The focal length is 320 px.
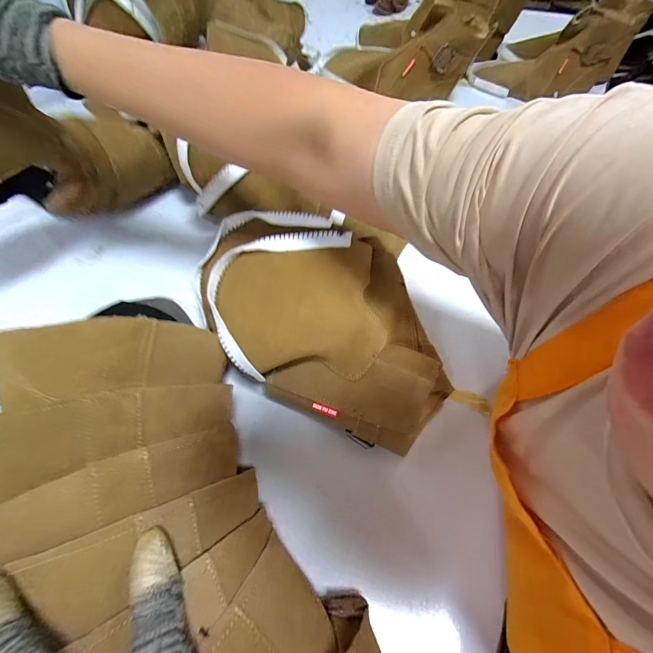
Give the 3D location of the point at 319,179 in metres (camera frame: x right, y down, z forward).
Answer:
(-0.006, -0.123, 0.270)

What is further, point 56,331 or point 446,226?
point 56,331

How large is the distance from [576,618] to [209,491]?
0.787 ft

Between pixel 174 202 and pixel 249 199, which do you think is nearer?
pixel 249 199

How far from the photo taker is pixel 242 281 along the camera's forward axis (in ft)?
1.145

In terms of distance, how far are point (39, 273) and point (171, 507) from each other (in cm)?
48.3

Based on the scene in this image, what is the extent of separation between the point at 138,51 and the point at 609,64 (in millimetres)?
1018

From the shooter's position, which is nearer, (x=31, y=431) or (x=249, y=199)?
(x=31, y=431)

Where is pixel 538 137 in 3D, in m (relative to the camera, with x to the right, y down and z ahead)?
(0.112, -0.100, 0.170)

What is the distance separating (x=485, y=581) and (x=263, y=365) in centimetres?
27.9

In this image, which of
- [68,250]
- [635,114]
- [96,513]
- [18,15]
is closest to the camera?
[635,114]

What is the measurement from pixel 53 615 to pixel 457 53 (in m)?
0.769

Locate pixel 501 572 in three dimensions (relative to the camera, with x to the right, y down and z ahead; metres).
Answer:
(0.157, 0.220, 0.290)

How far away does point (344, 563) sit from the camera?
0.293m

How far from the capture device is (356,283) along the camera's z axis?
1.101 ft

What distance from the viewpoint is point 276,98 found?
24.0 cm

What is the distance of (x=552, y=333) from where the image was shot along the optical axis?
203 millimetres

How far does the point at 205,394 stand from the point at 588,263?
11.16 inches

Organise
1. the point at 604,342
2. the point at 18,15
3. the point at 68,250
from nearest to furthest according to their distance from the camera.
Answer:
the point at 604,342
the point at 18,15
the point at 68,250

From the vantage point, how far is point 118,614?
7.04 inches

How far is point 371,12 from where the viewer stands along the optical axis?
114.0 cm

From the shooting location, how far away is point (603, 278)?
16.1 cm

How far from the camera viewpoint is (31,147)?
375 mm
